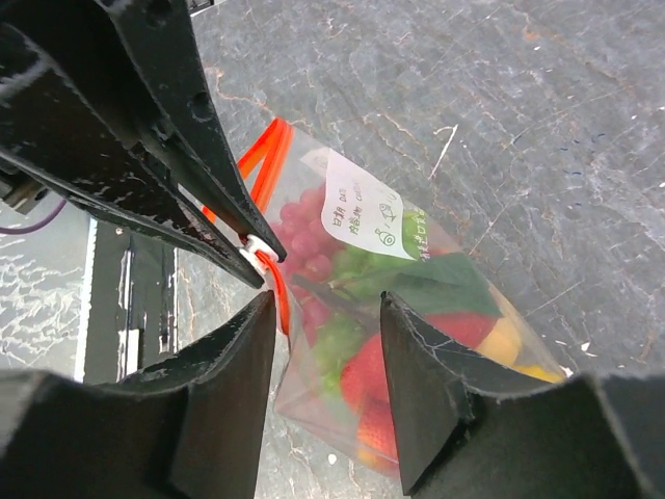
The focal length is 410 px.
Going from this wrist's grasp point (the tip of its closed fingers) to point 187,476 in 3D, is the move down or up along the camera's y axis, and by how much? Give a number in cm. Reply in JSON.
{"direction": "down", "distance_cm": 2.0}

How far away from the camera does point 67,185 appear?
3.95 inches

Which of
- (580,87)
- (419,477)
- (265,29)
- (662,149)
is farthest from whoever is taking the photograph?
(265,29)

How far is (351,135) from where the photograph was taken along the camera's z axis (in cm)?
45.2

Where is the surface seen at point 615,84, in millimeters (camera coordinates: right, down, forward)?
(274, -160, 388)

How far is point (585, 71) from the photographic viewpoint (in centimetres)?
40.1

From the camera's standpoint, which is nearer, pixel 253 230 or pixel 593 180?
pixel 253 230

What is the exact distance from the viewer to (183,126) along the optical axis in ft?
0.39

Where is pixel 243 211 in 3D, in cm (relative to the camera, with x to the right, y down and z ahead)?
(-3.3, -1.4, 14.9)

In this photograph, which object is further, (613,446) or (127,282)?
(127,282)

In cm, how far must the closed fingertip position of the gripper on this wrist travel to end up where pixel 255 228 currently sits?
3.8

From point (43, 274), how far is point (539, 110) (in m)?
0.60

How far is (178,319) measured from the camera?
16.89 inches

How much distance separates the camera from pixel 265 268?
0.16m

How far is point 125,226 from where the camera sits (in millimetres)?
165

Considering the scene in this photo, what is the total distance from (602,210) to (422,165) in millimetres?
165

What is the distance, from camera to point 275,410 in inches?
14.28

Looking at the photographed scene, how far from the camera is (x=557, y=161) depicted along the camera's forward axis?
0.38 meters

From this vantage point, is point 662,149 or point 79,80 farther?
point 662,149

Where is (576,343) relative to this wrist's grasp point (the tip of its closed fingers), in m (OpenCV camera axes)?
(0.196, 0.057, 0.170)

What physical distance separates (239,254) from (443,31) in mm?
438

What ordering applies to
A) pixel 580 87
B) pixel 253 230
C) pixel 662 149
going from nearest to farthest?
1. pixel 253 230
2. pixel 662 149
3. pixel 580 87

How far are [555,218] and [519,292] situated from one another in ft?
0.25

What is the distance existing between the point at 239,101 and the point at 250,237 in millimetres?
416

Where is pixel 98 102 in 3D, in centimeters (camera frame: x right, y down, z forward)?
(-6.7, -4.3, 11.5)

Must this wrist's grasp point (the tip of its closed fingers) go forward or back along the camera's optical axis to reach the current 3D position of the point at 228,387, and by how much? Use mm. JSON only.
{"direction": "back", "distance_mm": 69}

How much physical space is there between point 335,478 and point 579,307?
0.804 ft
